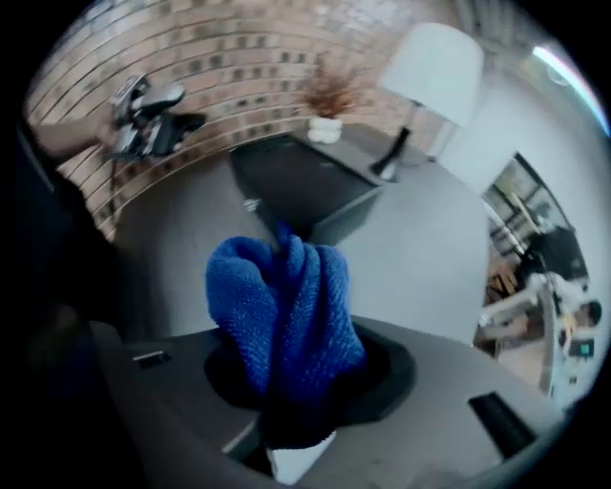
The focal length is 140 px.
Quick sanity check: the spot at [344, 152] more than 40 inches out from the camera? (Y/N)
N
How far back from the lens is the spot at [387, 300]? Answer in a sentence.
The image puts the spot at [387, 300] at a depth of 7.2 inches.
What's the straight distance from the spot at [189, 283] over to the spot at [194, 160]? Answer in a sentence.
The distance from the spot at [189, 283] to the spot at [194, 160] is 21.6 inches.
